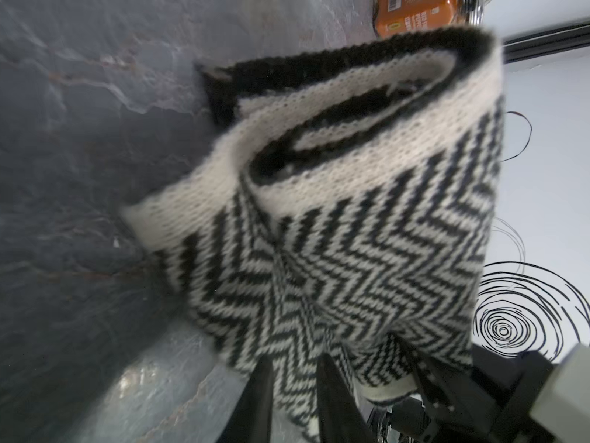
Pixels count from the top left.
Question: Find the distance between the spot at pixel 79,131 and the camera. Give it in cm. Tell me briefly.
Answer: From the lens, the spot at pixel 79,131 is about 7.1cm away.

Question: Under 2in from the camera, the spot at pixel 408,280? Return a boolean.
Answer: false

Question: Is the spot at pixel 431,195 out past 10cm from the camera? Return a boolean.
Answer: false

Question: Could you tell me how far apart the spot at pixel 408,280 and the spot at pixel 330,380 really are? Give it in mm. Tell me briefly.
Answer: The estimated distance from the spot at pixel 330,380 to the spot at pixel 408,280 is 44mm.

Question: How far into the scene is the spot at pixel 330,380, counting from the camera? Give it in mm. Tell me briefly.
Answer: Seen from the camera, the spot at pixel 330,380 lies at a depth of 75mm.

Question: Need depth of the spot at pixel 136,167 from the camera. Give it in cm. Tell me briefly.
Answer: The camera is separated from the spot at pixel 136,167 by 8.5cm.

